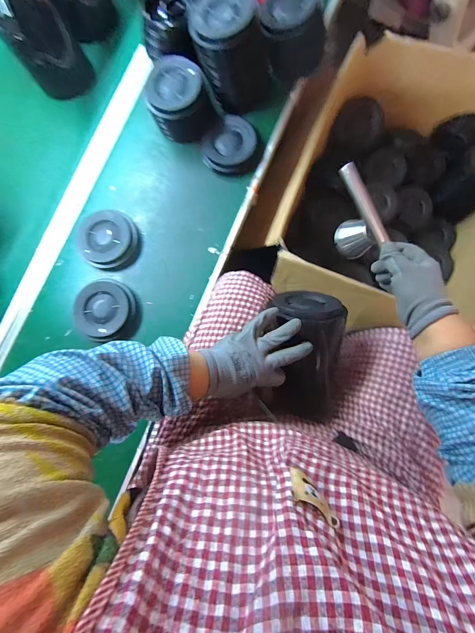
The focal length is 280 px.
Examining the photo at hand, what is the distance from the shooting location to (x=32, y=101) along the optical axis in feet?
2.13

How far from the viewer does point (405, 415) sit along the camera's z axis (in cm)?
42.0

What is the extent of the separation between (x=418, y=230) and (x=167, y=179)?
0.68 metres

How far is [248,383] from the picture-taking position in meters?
0.39

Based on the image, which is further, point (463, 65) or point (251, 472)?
point (463, 65)

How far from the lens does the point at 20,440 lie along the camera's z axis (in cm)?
22.2

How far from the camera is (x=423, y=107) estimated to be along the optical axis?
0.77 m

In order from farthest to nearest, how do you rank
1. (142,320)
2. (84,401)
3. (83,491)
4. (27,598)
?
(142,320)
(84,401)
(83,491)
(27,598)

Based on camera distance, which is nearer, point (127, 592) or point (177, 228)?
point (127, 592)

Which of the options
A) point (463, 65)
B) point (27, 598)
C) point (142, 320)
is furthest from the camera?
point (463, 65)

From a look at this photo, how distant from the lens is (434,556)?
21.3 cm

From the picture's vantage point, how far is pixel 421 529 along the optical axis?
23.3cm

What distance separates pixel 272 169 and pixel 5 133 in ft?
2.28

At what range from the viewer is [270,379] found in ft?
1.34

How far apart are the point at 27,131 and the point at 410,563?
3.165 ft

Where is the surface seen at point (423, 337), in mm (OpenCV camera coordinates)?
(235, 27, 356)

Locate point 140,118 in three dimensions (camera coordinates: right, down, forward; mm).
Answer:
(-215, -441, 625)

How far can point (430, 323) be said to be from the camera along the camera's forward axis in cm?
34.9

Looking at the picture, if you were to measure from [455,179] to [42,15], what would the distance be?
3.448 ft

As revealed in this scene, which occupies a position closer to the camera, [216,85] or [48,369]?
[48,369]

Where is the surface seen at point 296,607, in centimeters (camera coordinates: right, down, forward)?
(3.4, 16.8, 16.2)

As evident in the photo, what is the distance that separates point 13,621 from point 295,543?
16.0cm

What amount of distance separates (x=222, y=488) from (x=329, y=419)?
0.889ft
